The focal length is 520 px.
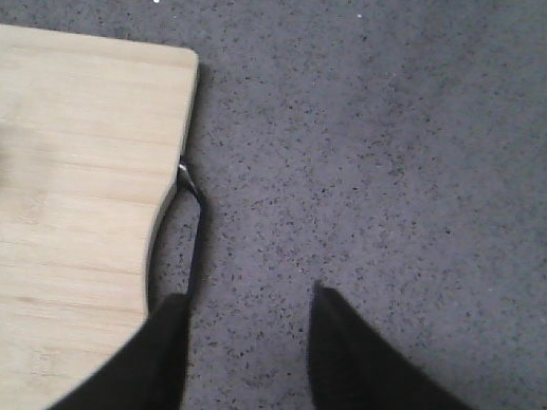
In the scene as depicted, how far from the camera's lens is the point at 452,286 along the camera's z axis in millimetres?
301

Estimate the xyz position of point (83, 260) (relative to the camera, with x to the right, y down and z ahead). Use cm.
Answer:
(-9.8, 2.9, 26.6)

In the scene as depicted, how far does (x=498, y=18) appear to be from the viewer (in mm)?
417

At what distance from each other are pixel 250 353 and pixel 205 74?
0.193m

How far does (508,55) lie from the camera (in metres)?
0.397

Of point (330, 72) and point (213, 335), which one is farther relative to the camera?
point (330, 72)

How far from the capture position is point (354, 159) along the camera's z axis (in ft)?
1.107

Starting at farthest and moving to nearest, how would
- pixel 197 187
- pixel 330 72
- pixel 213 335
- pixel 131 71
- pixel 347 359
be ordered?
pixel 330 72 > pixel 131 71 > pixel 197 187 > pixel 213 335 > pixel 347 359

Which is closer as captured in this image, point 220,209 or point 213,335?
point 213,335

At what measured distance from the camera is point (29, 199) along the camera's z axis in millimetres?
280

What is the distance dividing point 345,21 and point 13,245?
0.283 meters

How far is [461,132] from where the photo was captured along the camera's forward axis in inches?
14.03

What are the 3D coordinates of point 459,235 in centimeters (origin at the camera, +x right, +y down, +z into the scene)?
(11.2, 1.8, 31.8)

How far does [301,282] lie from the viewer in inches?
11.51

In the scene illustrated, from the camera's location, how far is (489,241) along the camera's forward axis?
318 mm

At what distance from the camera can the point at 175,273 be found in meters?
0.285

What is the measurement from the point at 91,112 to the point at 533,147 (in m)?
0.290

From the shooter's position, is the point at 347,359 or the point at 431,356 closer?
the point at 347,359

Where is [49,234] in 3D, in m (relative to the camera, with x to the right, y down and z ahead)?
(-0.118, 0.015, 0.272)

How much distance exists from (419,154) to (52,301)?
237 mm

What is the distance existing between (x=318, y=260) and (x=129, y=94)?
0.156m

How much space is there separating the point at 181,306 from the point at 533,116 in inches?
13.53

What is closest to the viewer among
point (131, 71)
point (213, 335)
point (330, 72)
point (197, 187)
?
point (213, 335)
